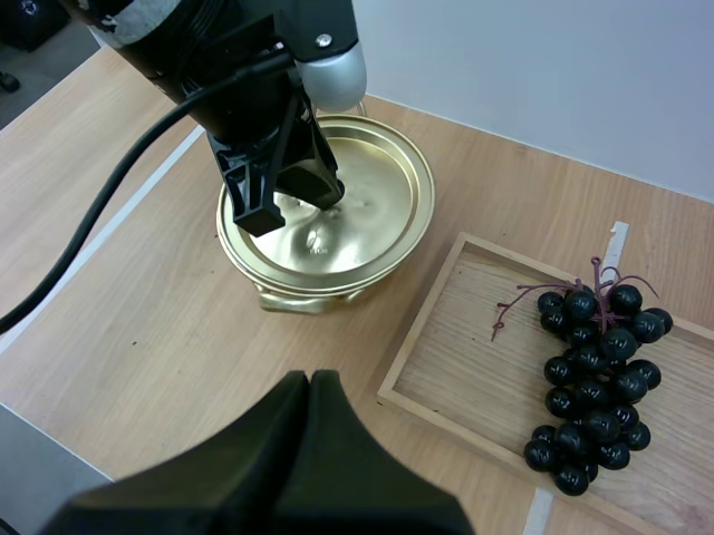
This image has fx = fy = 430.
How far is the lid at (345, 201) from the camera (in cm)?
34.7
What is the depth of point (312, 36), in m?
0.18
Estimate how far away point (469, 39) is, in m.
0.39
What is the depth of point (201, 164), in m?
0.46
